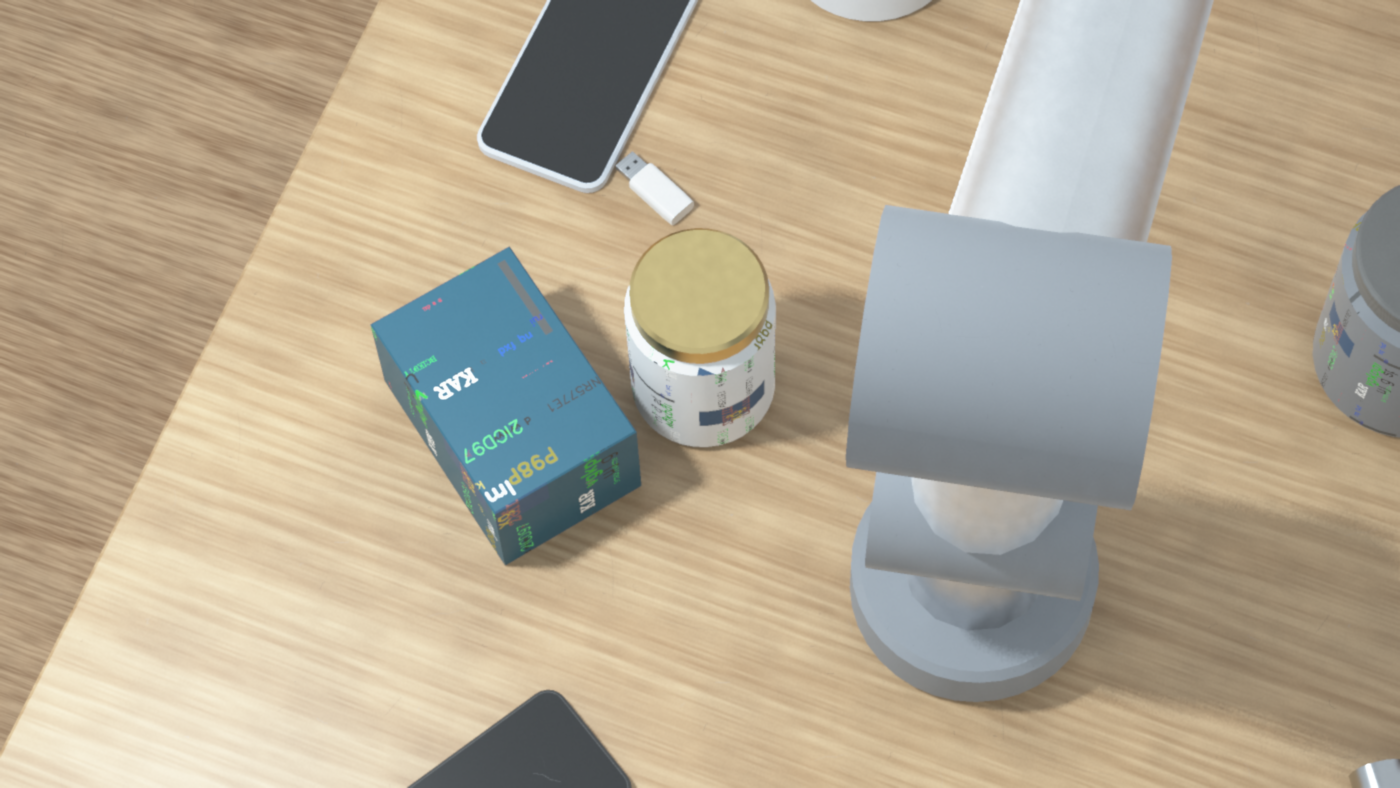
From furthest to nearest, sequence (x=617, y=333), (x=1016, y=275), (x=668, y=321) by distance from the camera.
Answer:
(x=617, y=333) → (x=668, y=321) → (x=1016, y=275)

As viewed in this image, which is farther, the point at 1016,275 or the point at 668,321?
the point at 668,321

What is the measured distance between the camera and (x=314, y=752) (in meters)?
1.548

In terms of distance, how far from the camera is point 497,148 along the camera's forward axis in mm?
1672

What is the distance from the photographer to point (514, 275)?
157.6 cm

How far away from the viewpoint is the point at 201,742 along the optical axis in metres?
1.552

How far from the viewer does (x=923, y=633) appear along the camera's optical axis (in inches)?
60.23

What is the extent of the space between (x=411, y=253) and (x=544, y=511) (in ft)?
0.579

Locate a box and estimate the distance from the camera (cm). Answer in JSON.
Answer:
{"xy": [508, 405], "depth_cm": 154.8}

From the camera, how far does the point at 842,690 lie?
1.556 metres

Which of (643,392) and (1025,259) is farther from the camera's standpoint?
(643,392)

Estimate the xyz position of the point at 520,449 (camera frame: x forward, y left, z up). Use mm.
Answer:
(1539, 84, -26)

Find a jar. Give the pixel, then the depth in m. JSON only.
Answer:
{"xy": [701, 337], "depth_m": 1.514}

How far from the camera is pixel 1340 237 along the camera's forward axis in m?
1.650

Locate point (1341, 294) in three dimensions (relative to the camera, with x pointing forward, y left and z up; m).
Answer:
(1.539, -0.301, 0.047)

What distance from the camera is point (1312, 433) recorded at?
160.6 centimetres

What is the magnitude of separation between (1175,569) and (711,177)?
1.017 feet

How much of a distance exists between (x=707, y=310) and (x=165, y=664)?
31.2 centimetres

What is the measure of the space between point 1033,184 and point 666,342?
1.404 ft
